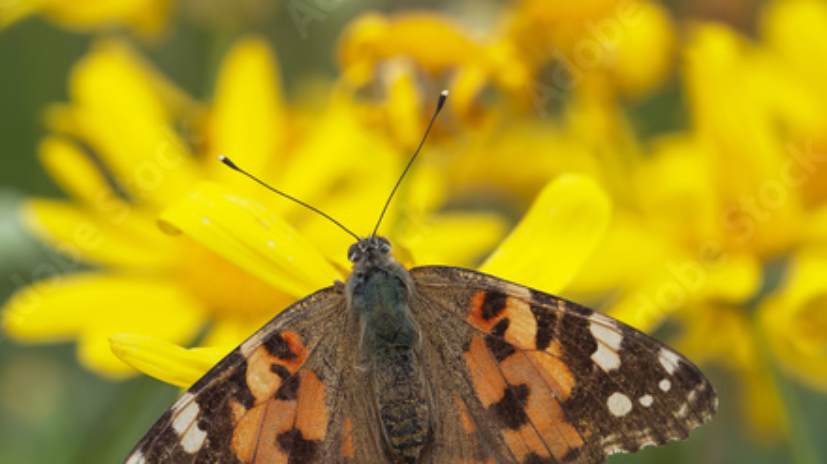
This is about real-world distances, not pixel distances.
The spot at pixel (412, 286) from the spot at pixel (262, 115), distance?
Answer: 58 millimeters
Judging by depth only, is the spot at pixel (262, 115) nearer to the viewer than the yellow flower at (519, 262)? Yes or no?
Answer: no
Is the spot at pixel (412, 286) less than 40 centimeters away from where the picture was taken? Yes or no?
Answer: yes
